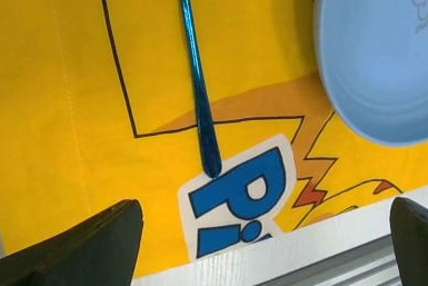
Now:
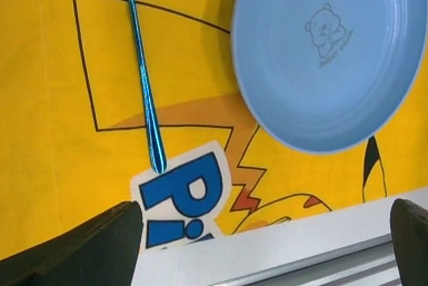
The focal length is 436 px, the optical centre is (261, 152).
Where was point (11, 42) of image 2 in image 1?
[12, 36]
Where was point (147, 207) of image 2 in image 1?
[197, 215]
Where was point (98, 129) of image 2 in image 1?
[137, 135]
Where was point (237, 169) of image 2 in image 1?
[304, 162]
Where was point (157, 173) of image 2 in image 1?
[210, 177]
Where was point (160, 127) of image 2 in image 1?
[215, 124]
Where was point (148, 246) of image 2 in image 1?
[200, 255]
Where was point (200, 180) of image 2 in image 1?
[260, 179]
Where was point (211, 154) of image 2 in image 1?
[275, 149]
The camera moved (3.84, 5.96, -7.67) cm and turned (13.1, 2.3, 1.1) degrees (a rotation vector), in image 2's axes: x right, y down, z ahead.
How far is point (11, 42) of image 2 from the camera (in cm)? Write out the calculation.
Match in image 1: (12, 36)
Lens distortion: small
With the camera's turn undone = (12, 36) rotated by (-13.1, -2.3, -1.1) degrees = (-4, 142)
Parallax in y = 142 − 42 = 100 px
Pixels from centre = 142 − 152 = -10 px
Depth = (focal length × move down − pixels from centre × move ahead) ÷ parallax = (436 × 5.96 − (-10) × (-7.67)) ÷ 100 = (2598.56 − 76.7) ÷ 100 = 2521.86 ÷ 100 = 25.2 cm
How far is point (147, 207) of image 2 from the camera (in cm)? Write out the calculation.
Match in image 1: (197, 215)
Lens distortion: small
With the camera's turn undone = (197, 215) rotated by (-13.1, -2.3, -1.1) degrees = (177, 325)
Parallax in y = 325 − 207 = 118 px
Pixels from centre = 325 − 152 = 173 px
Depth = (focal length × move down − pixels from centre × move ahead) ÷ parallax = (436 × 5.96 − 173 × (-7.67)) ÷ 118 = (2598.56 − (-1326.91)) ÷ 118 = 3925.47 ÷ 118 = 33.3 cm
